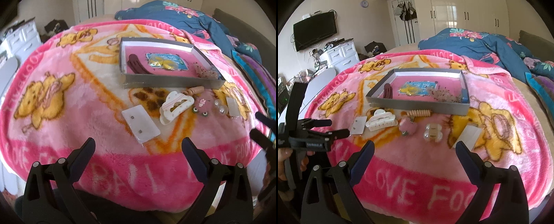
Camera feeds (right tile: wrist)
The span of the pearl clip @ [433, 135] from edge to edge is 3.5 centimeters.
The span of the pink heart @ [408, 127] from edge to edge is 3.8 centimeters.
Depth-wise, of the pearl clip @ [433, 135] and the blue quilt @ [485, 43], the nearer is the pearl clip.
